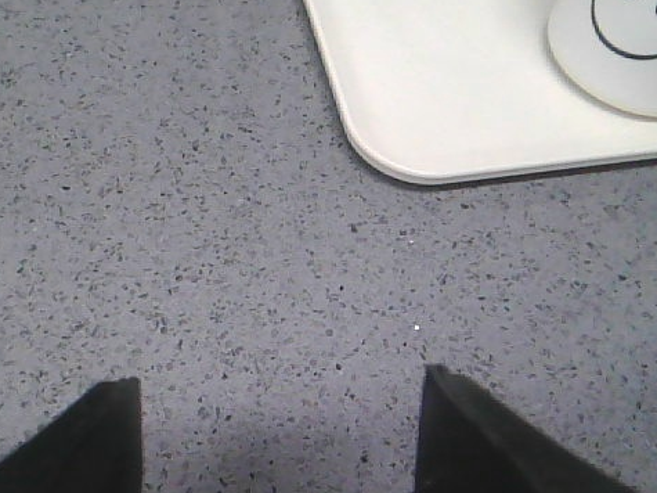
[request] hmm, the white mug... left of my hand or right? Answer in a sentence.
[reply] Horizontally, the white mug is offset from the gripper to the right.
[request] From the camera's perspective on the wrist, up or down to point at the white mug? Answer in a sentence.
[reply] In this camera frame, the fingers aim at the white mug once they move up.
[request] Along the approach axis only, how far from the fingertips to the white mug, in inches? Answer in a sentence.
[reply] The white mug lies ahead of the gripper tips, along the gripper axis, by 8in.
